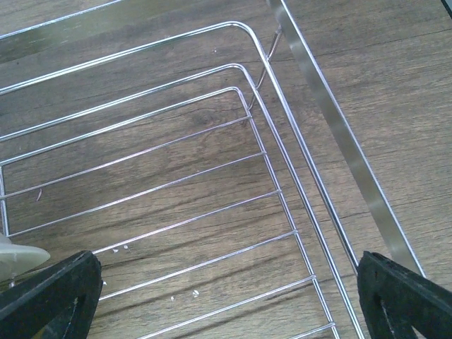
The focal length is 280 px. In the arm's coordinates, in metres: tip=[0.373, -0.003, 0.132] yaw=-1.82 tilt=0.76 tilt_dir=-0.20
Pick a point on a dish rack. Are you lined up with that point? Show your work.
Dish rack: pixel (178, 121)
Where the gripper would land if lowered straight down: (236, 264)
Error right in the image: about -0.049 m
Error up in the image: about 0.116 m
Image right, in the arm's axes = (cos(yaw), sin(yaw)) = (cos(-1.82), sin(-1.82)) = (-0.247, -0.969)
Image up, in the arm's axes = (-sin(yaw), cos(yaw)) = (0.969, -0.247)
Move = error right * image right + error up * image up = -0.049 * (-0.247, -0.969) + 0.116 * (0.969, -0.247) = (0.125, 0.019) m
New position = tip + move = (0.373, -0.003) + (0.125, 0.019) = (0.498, 0.016) m
Distance to move = sqrt(0.125^2 + 0.019^2) = 0.126 m
Lined up (within 0.02 m)? 0.126 >= 0.02, so no
